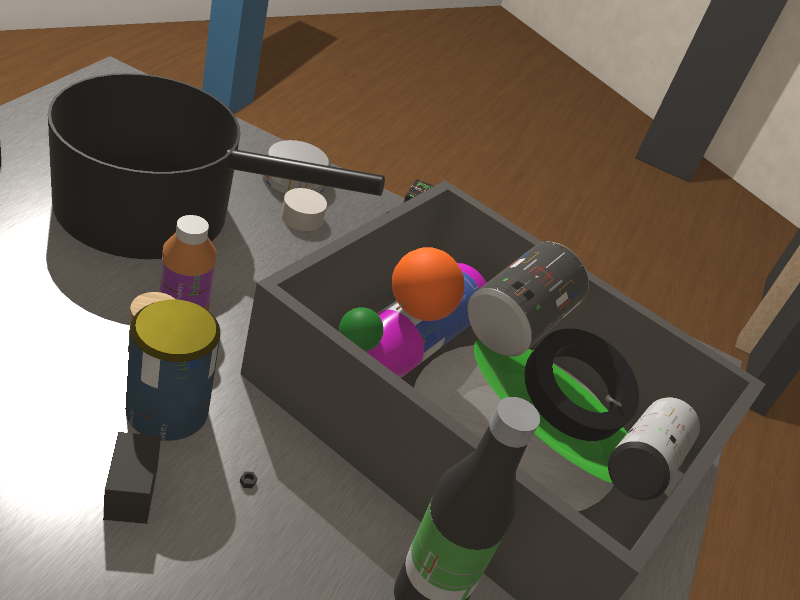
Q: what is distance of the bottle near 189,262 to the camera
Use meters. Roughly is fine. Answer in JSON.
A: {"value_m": 0.85}
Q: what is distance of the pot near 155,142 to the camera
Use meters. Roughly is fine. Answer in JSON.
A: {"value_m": 1.08}
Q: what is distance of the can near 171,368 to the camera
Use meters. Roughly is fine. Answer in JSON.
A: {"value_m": 0.72}
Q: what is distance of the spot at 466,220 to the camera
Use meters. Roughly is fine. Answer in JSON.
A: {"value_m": 0.99}
